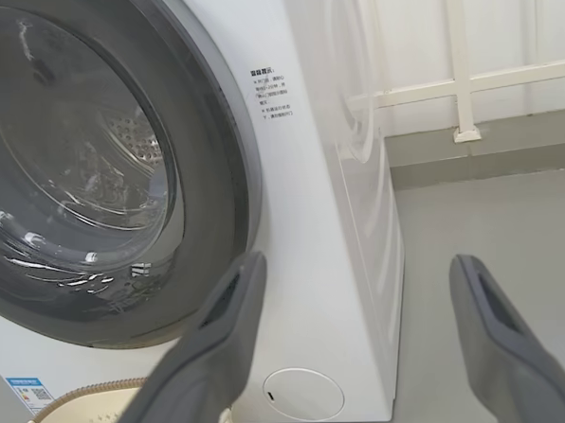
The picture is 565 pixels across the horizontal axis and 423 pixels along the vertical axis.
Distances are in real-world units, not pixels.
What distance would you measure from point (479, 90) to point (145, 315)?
35.79 inches

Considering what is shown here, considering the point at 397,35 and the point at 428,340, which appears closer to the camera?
the point at 428,340

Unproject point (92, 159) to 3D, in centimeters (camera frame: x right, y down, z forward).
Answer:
(-20.9, -5.8, 54.5)

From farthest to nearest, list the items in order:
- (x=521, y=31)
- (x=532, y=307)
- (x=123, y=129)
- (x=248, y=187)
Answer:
(x=521, y=31) > (x=532, y=307) > (x=123, y=129) > (x=248, y=187)

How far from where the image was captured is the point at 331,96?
1.553 ft

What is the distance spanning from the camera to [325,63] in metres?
0.46

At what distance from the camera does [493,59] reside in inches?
41.87

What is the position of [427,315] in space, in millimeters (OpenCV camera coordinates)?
(244, 177, 772)

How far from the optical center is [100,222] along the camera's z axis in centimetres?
59.8

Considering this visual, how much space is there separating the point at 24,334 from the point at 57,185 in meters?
0.24

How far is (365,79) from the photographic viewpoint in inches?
26.10

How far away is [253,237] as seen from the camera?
0.47m

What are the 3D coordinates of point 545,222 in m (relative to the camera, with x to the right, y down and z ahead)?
(0.542, 0.025, 0.905)

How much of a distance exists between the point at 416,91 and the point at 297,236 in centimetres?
73.6

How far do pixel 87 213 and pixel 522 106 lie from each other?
3.465 ft

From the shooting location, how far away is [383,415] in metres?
0.58

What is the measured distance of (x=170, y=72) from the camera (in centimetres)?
38.9

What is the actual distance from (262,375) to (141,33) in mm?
419

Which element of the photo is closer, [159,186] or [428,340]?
[159,186]

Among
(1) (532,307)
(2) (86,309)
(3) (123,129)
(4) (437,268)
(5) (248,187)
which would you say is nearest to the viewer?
(5) (248,187)

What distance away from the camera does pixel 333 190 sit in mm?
449

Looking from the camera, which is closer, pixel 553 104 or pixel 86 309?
pixel 86 309

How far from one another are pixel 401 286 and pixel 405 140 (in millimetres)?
521
